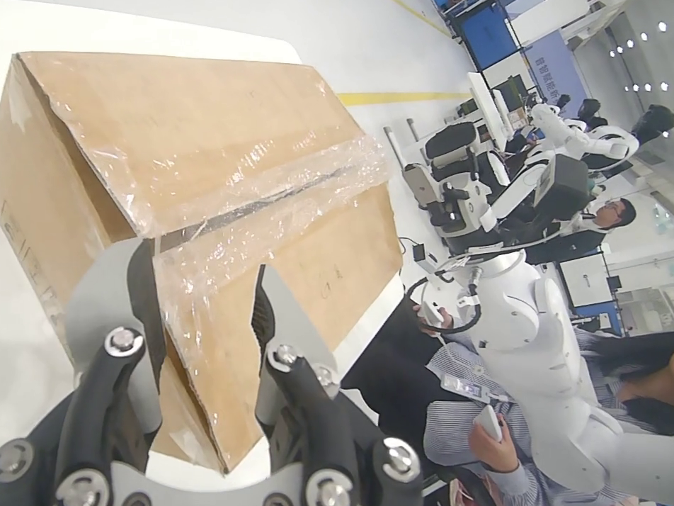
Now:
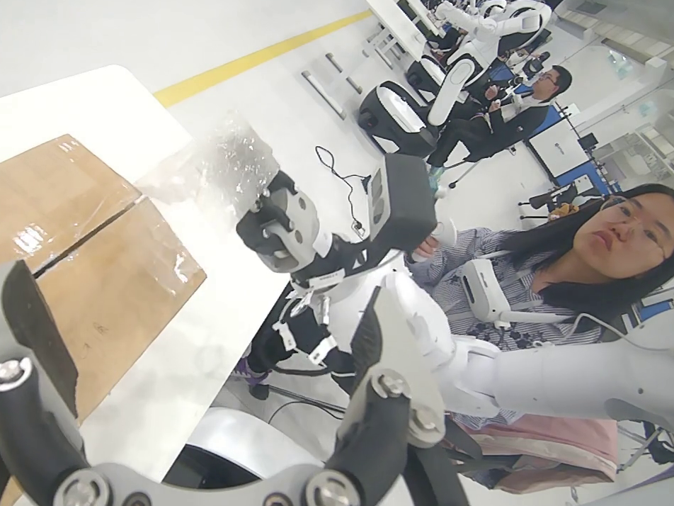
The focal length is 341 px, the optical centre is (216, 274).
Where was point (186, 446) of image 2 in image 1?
hidden
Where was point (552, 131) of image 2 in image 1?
[585, 262]
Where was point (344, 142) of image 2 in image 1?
[405, 205]
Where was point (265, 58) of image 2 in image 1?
[355, 102]
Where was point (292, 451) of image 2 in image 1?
hidden
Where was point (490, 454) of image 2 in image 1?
out of view
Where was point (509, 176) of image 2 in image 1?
hidden
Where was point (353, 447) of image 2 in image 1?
on the gripper
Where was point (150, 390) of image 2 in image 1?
hidden
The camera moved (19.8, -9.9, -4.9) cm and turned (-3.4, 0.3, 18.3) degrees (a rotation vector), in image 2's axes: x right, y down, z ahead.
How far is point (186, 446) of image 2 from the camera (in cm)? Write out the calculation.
In image 1: hidden, so can't triangulate
Depth: about 79.0 cm
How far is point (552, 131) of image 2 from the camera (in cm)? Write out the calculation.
In image 1: (585, 262)
Lens distortion: too large to triangulate
Depth: about 514.5 cm
